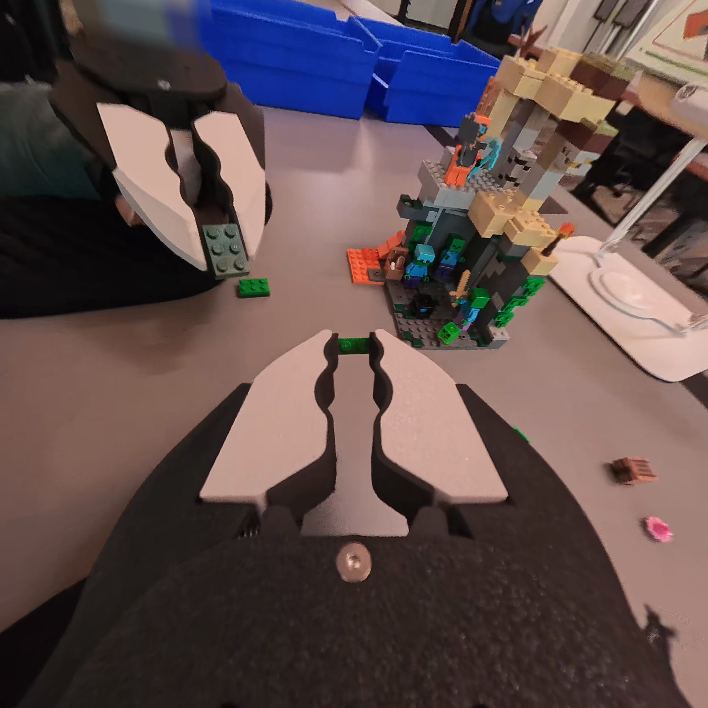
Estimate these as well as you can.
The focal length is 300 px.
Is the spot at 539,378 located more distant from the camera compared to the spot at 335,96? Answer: No
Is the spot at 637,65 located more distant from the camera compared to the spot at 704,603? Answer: Yes
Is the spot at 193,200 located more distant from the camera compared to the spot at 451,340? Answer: No
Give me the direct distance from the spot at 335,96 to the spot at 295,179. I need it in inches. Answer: 9.9 inches
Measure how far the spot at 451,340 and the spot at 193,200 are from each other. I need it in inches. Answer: 8.8 inches
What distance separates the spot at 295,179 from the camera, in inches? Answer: 15.1 inches
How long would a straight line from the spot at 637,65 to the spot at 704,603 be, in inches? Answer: 18.7 inches
